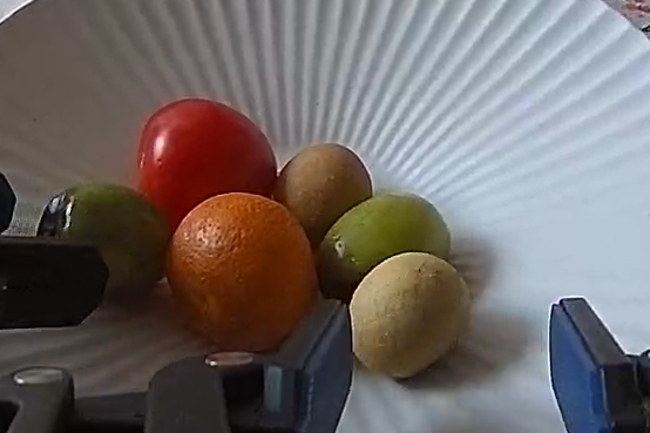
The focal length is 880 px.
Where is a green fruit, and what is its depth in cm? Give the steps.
Pixel: (381, 228)
Edge pixels: (319, 263), (439, 215)
Span in pixels = √((439 − 319)² + (263 − 215)²) = 129 px
True span ≈ 3.1 cm
Depth = focal length × true span ÷ span in pixels = 880 × 3.1 ÷ 129 = 21.1 cm
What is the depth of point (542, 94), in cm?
24.4
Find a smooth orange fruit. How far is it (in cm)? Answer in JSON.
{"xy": [237, 270], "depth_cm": 18.4}
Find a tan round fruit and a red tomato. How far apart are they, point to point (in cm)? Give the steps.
Tan round fruit: pixel (413, 302), depth ≈ 17.8 cm
Red tomato: pixel (198, 148), depth ≈ 21.3 cm
Difference across the image ≈ 6.3 cm
Depth difference = 21.3 − 17.8 = 3.5 cm
Straight-line distance = √(difference across the image² + depth difference²) = √(6.3² + 3.5²) = 7.2 cm
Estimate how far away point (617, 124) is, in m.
0.23
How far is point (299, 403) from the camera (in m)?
0.10
